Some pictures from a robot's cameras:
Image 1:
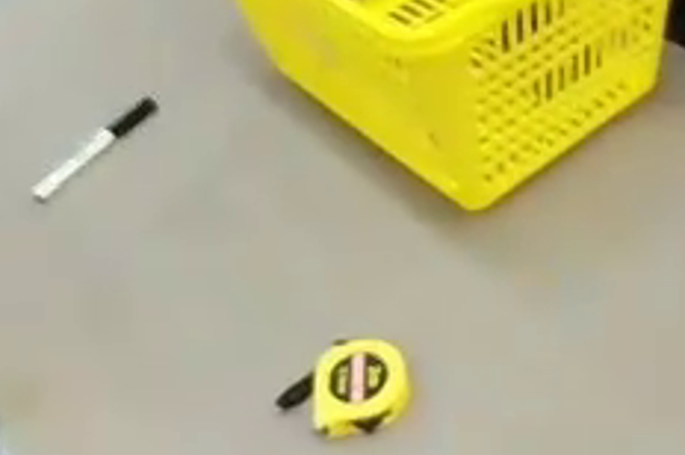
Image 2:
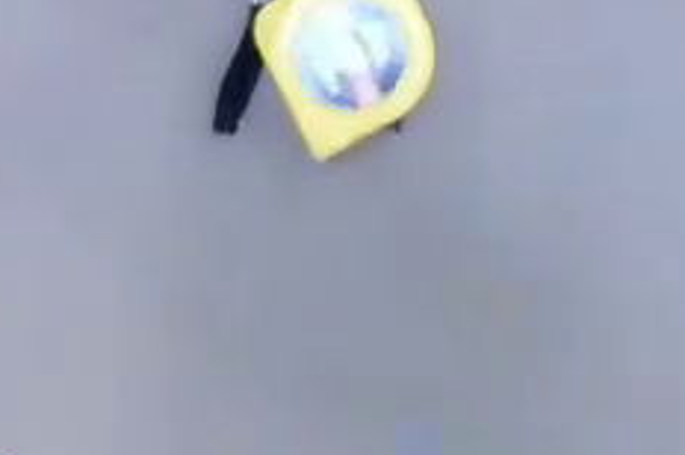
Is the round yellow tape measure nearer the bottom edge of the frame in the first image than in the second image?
Yes
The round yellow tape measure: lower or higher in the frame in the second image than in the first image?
Higher
